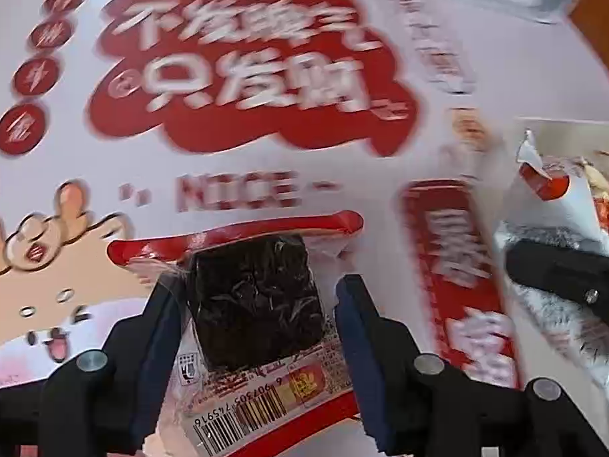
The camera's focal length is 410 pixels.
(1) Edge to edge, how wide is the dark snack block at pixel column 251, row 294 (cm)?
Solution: 3.7 cm
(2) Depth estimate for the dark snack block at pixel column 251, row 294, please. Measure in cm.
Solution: 11.4 cm
